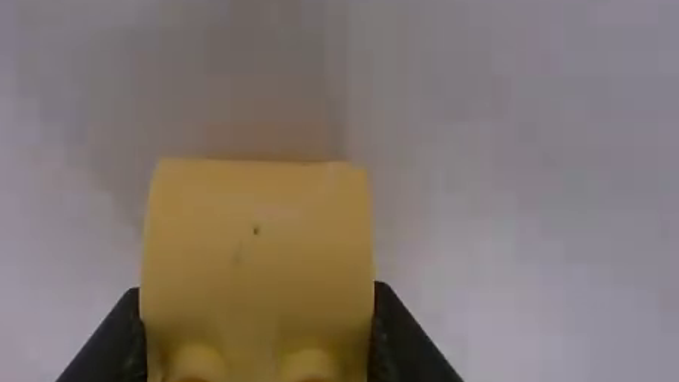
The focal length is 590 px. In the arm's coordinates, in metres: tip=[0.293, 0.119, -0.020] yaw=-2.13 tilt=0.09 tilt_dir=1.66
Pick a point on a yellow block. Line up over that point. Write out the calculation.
Yellow block: pixel (257, 254)
Spot straight below the gripper: (260, 318)
Error right in the image ≈ 0.000 m
Error up in the image ≈ 0.020 m
Image right, in the arm's axes = (cos(yaw), sin(yaw)) = (cos(-2.13), sin(-2.13)) = (-0.531, -0.848)
Image up, in the arm's axes = (-sin(yaw), cos(yaw)) = (0.848, -0.531)
Move = error right × image right + error up × image up = 0.000 × (-0.531, -0.848) + 0.020 × (0.848, -0.531) = (0.017, -0.011) m
Goal = tip + move = (0.293, 0.119) + (0.017, -0.011) = (0.310, 0.108) m
Length of the move = √(0.017² + (-0.011)²) = 0.02025 m
Already lined up (within 0.02 m)? 0.02025 ≥ 0.02, so no
